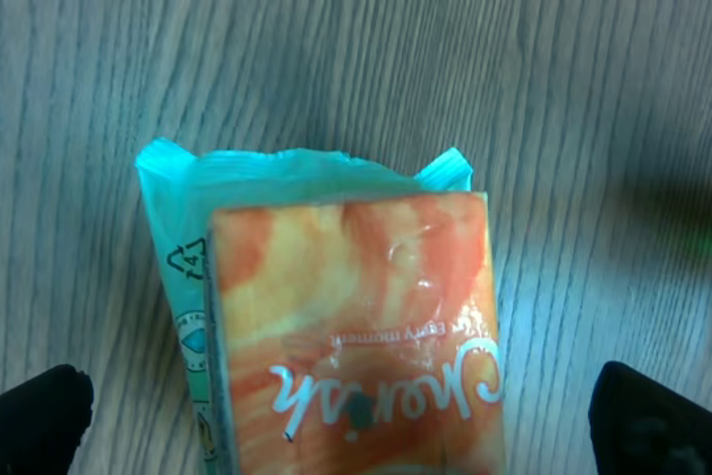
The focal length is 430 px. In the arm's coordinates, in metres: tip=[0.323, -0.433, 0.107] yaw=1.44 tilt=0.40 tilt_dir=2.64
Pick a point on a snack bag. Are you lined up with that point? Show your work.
Snack bag: at (352, 321)
Going straight down, the gripper lands at: (315, 390)
Error right in the image ≈ 0.003 m
Error up in the image ≈ 0.022 m
Image right, in the arm's axes = (cos(yaw), sin(yaw)) = (cos(1.44), sin(1.44)) = (0.130, 0.991)
Image up, in the arm's axes = (-sin(yaw), cos(yaw)) = (-0.991, 0.130)
Move = error right × image right + error up × image up = 0.003 × (0.130, 0.991) + 0.022 × (-0.991, 0.130) = (-0.021, 0.006) m
New position = tip + move = (0.323, -0.433) + (-0.021, 0.006) = (0.302, -0.427) m
Distance to move = √((-0.021)² + 0.006²) = 0.022 m
Lined up (within 0.02 m)? 0.022 ≥ 0.02, so no
